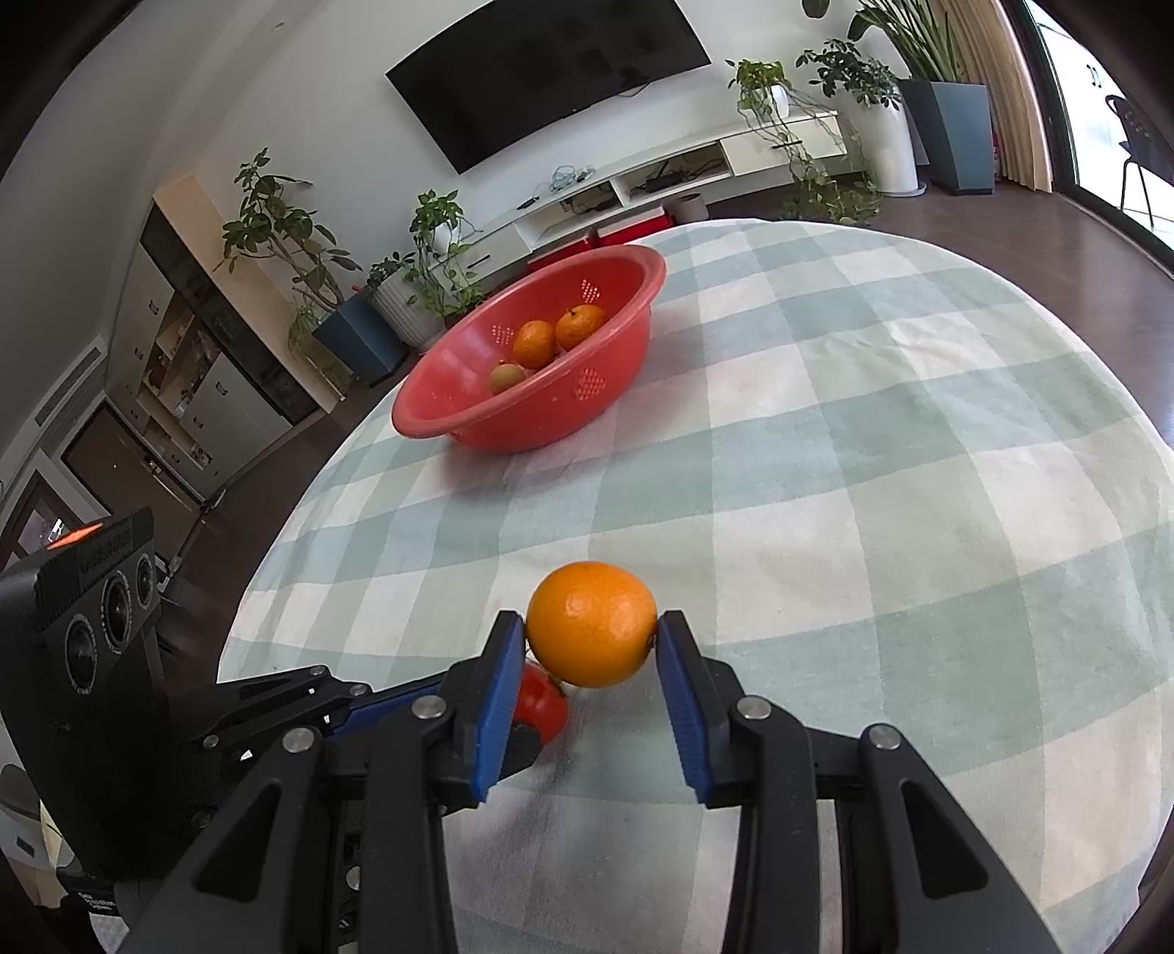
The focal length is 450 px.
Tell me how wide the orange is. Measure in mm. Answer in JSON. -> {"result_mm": 35}
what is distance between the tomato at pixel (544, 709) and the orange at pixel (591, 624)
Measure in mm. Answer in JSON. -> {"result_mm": 43}
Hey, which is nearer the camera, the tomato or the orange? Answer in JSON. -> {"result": "orange"}
